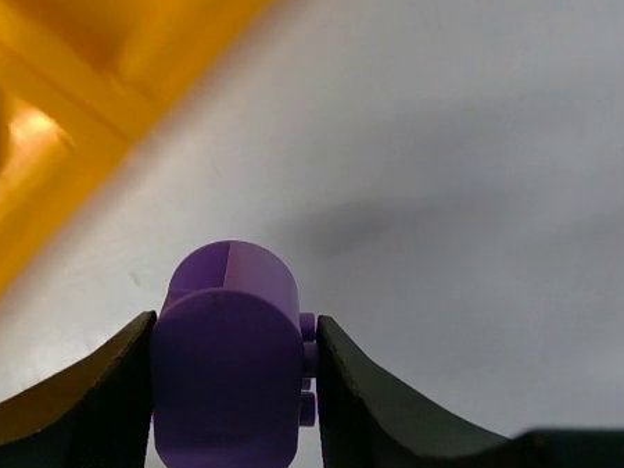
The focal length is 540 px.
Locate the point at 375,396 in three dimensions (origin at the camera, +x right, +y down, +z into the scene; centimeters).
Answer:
(1.0, 2.7, 9.0)

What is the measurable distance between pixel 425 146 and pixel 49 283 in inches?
7.20

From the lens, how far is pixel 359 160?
24.6cm

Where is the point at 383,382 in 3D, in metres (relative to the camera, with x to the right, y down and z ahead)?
(0.013, 0.027, 0.098)

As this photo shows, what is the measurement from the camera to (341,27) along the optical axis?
236 millimetres

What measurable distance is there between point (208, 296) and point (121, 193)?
0.438ft

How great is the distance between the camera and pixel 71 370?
0.316 feet

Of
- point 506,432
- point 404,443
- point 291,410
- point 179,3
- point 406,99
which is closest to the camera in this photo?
point 404,443

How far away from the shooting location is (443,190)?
0.252 metres

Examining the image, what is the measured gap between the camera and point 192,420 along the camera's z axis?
0.130 m

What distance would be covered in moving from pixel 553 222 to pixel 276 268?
6.35 inches

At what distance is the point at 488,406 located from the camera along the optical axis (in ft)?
0.890

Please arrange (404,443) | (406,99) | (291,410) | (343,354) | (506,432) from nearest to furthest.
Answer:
(404,443) < (343,354) < (291,410) < (406,99) < (506,432)

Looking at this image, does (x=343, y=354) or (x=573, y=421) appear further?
(x=573, y=421)

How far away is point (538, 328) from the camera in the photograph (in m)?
0.267

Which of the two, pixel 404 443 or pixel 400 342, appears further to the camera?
pixel 400 342

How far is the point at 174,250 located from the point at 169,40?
0.308ft

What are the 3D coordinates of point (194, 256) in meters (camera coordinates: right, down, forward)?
(-0.034, 0.006, 0.154)

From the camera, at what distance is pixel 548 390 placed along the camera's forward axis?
273mm

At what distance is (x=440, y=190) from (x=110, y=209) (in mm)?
149

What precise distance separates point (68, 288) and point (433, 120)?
182 millimetres

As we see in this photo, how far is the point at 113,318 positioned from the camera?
24.7cm

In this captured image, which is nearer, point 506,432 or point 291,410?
point 291,410
